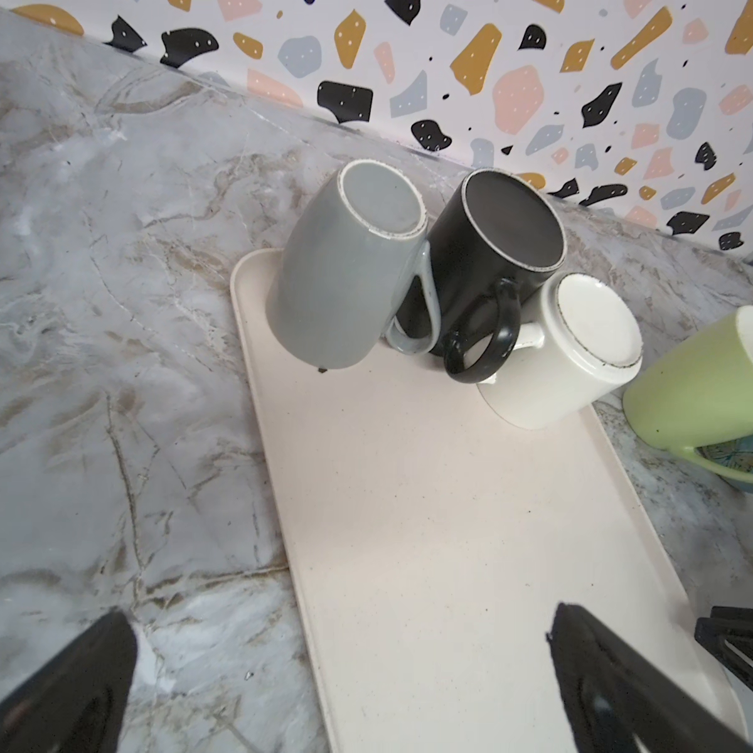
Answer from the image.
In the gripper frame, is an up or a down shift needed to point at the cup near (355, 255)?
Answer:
Move the gripper up.
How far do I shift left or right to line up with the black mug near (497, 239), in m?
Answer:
Approximately 0.088 m to the right.
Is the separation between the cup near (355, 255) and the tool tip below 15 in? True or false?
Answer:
true
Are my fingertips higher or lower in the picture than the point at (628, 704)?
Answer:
In the picture, the fingertips appear higher than the point at (628, 704).
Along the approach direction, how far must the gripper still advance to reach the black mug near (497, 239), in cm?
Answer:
Roughly 19.2 cm ahead of the tips.
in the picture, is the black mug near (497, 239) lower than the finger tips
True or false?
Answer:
False.
